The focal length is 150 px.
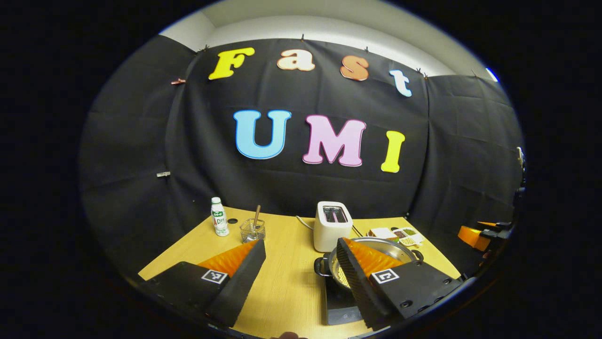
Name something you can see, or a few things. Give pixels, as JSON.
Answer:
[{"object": "pot", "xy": [399, 251]}, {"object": "cooktop", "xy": [340, 305]}]

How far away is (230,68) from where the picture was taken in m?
0.73

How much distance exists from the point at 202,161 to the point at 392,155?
4.106ft

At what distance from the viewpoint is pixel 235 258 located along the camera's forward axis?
9.6cm

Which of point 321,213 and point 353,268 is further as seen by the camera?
point 321,213

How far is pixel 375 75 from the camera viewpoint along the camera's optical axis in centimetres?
77.6

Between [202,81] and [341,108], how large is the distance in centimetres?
101.4

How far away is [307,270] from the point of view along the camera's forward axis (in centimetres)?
42.9

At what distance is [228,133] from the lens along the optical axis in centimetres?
80.8

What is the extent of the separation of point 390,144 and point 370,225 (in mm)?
602

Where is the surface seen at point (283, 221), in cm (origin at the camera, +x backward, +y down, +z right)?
(-77.8, 30.4, -9.3)

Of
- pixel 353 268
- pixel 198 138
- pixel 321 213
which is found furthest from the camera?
pixel 198 138

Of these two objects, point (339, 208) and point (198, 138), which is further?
point (198, 138)

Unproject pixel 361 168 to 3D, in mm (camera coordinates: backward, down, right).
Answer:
(-889, -25, 379)

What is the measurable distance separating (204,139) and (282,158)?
52.8 cm

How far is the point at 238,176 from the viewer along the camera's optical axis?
2.820 feet

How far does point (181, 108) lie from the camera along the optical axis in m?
0.73

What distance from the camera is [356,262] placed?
0.291ft
